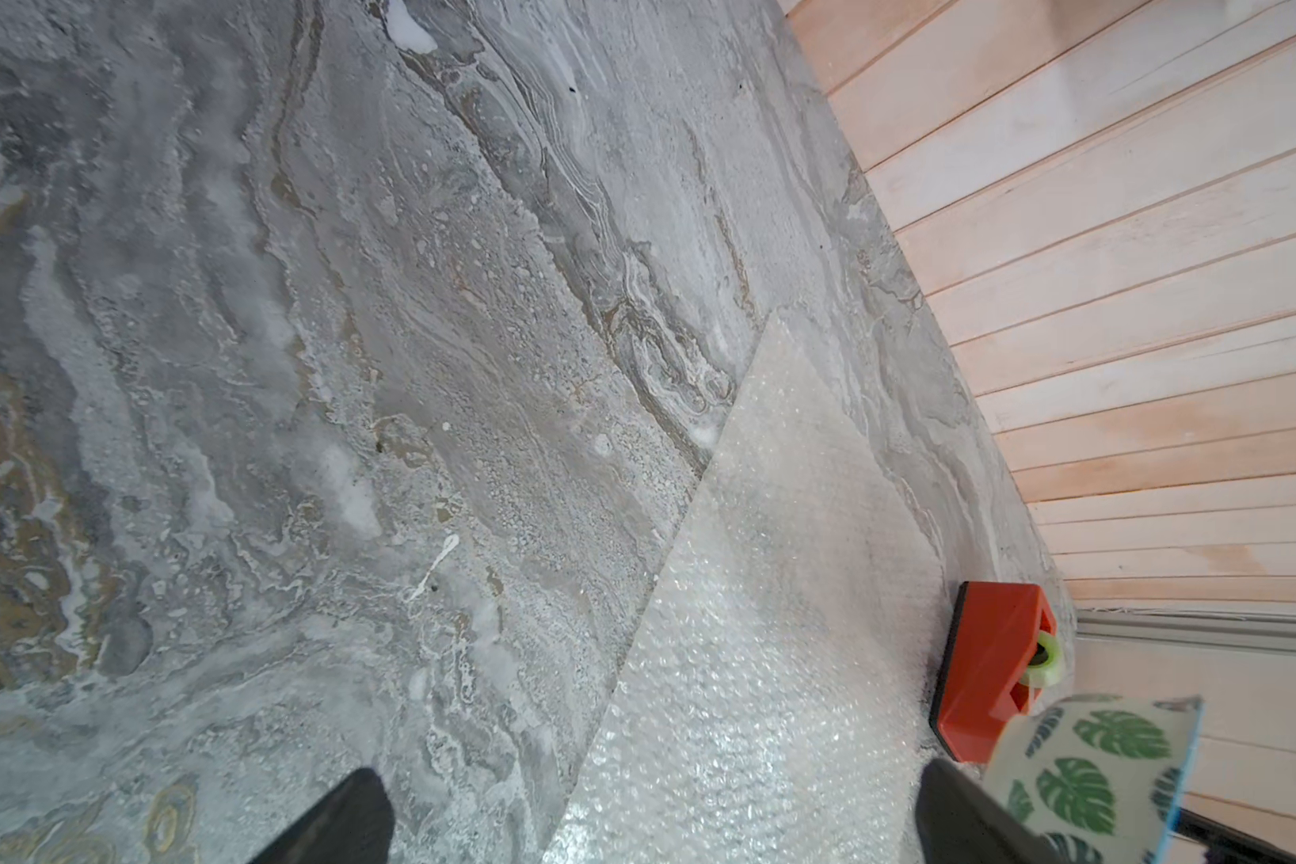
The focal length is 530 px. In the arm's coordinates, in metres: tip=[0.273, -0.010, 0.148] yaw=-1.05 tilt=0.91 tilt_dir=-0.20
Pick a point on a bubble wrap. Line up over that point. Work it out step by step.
Bubble wrap: at (742, 800)
Spot straight below the gripper: (412, 682)
Offset right in the picture ~ 0.183 m
Offset up in the picture ~ -0.079 m
Picture right, in the arm's axes = (cos(yaw), sin(yaw)) = (cos(-1.05), sin(-1.05)) = (0.498, -0.867)
Picture up, in the arm's axes = (-sin(yaw), cos(yaw)) = (0.867, 0.498)
Move = offset right * picture right + offset up * picture up = 0.183 * (0.498, -0.867) + (-0.079) * (0.867, 0.498) = (0.023, -0.198) m
Goal = tip + move = (0.273, -0.010) + (0.023, -0.198) = (0.296, -0.208) m
Length of the move = sqrt(0.023**2 + (-0.198)**2) = 0.199 m
Lined up already (within 0.02 m)? 0.199 >= 0.02, so no
